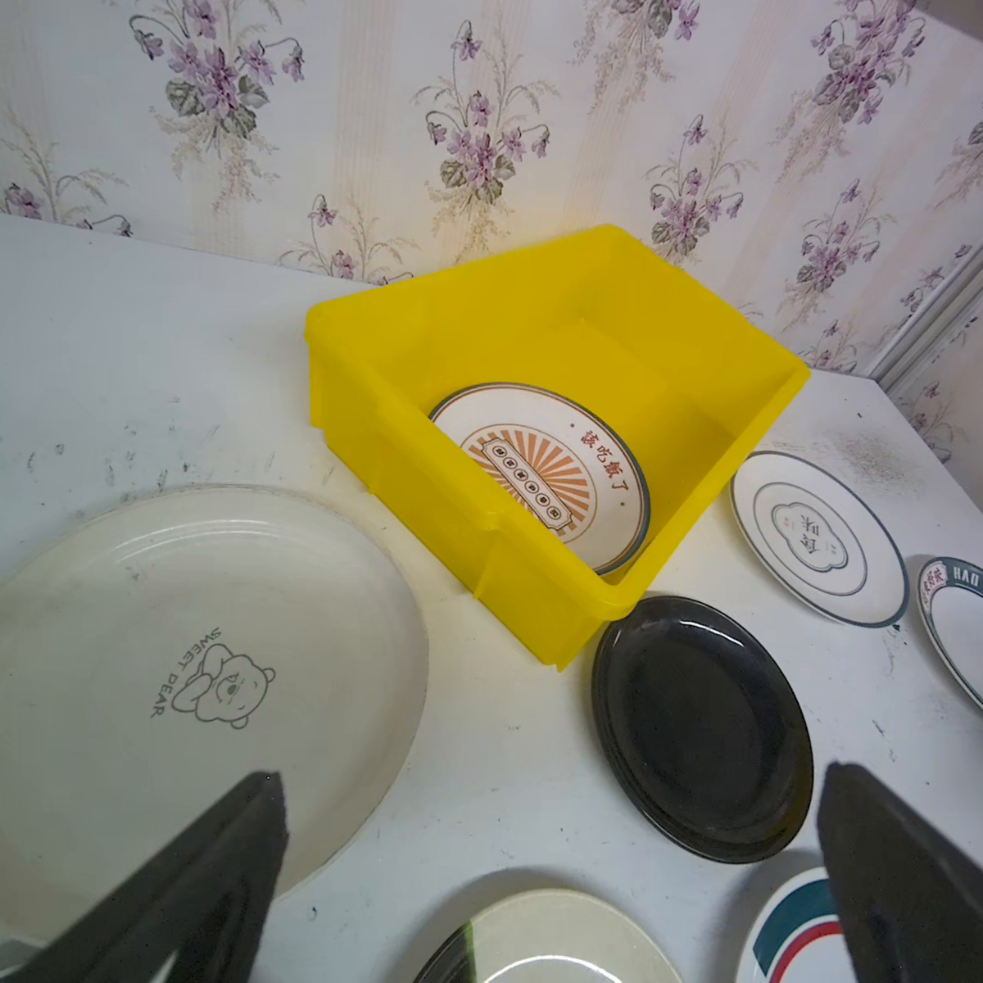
To find the cream bear plate at (204,643) in a copy of this photo flipped top-to-bottom, should you look on the right or left?

left

To slide the black plate at (701,728) away from the centre of the photo, which side of it should you push on, right or left?

left

